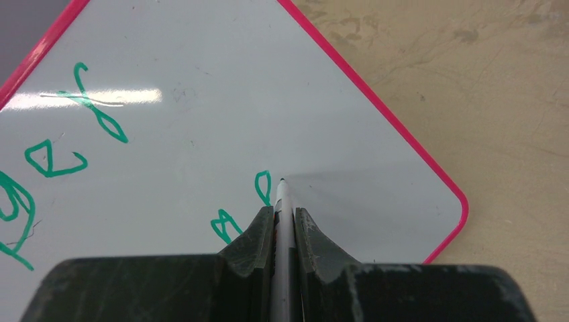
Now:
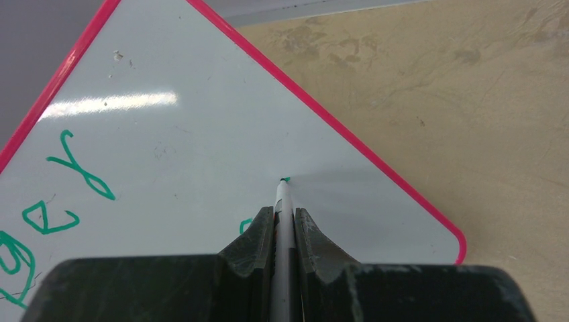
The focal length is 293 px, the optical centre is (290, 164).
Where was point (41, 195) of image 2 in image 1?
[48, 134]
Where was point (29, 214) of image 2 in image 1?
[32, 154]
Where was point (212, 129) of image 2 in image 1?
[234, 73]
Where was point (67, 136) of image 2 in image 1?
[81, 69]
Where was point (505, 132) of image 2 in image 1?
[501, 106]
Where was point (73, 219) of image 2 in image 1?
[81, 162]
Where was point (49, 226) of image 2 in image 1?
[54, 168]
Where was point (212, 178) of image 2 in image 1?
[230, 125]
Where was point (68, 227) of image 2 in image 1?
[75, 171]
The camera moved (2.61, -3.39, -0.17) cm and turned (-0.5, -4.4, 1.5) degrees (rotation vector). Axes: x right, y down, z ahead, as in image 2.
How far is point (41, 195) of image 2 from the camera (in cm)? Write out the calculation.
In image 1: (48, 134)
Lens distortion: small
Corrected for the turn = (48, 134) rotated by (0.5, 4.4, -1.5) degrees = (83, 139)
Disparity in y = 139 - 195 = -56 px
Pixels from centre = 139 - 164 = -25 px
Depth = (focal length * move down - pixels from centre * move ahead) / disparity = (293 * (-3.39) - (-25) * (-0.17)) / (-56) = (-993.27 - 4.25) / (-56) = -997.52 / (-56) = 17.8 cm
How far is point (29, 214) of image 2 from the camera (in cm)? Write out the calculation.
In image 1: (32, 154)
Lens distortion: small
Corrected for the turn = (32, 154) rotated by (0.5, 4.4, -1.5) degrees = (69, 158)
Disparity in y = 158 - 214 = -56 px
Pixels from centre = 158 - 164 = -6 px
Depth = (focal length * move down - pixels from centre * move ahead) / disparity = (293 * (-3.39) - (-6) * (-0.17)) / (-56) = (-993.27 - 1.02) / (-56) = -994.29 / (-56) = 17.8 cm
